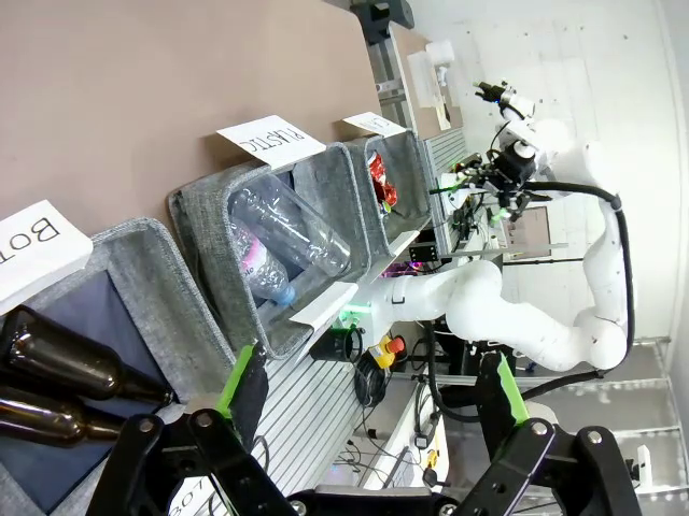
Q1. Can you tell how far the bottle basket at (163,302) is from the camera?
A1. 37.4 centimetres

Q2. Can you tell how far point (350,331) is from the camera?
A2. 89.5 centimetres

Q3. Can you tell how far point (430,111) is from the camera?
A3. 198.8 centimetres

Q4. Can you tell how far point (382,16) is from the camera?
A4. 259.9 centimetres

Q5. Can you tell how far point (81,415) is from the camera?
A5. 28.4 centimetres

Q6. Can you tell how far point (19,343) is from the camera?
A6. 23.0 centimetres

